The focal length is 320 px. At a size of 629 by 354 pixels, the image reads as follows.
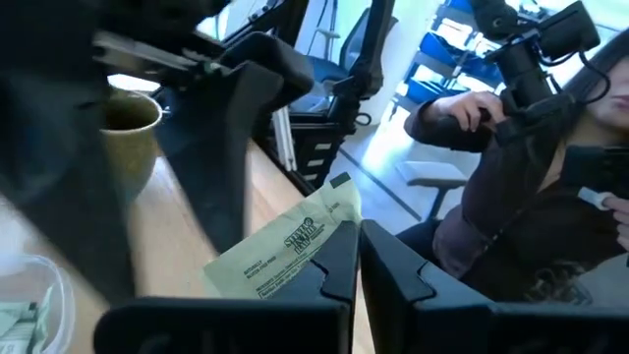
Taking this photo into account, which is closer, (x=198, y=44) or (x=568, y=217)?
(x=198, y=44)

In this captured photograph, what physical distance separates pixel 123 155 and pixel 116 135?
0.083 feet

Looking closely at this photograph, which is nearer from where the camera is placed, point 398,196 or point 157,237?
point 157,237

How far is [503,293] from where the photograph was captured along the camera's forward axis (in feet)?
2.335

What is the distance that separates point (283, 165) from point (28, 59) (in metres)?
0.490

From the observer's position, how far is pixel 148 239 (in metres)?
0.339

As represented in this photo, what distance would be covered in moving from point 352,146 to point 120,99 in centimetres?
280.3

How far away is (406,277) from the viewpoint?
2.59 inches

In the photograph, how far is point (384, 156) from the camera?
124.11 inches

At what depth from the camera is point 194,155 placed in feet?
0.444

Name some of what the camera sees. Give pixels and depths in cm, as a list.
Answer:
- person (536, 187): 64.4 cm

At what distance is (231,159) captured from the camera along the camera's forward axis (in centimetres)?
12.6

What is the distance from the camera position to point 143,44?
116 millimetres

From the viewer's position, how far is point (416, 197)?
8.721 feet

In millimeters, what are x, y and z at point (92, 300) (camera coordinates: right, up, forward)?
(-191, -103, 268)

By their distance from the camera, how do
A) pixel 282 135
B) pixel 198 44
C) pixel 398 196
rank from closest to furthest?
pixel 198 44 → pixel 282 135 → pixel 398 196

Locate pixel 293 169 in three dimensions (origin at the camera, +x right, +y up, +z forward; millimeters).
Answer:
(-42, 19, 562)

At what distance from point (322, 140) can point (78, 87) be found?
0.667 metres
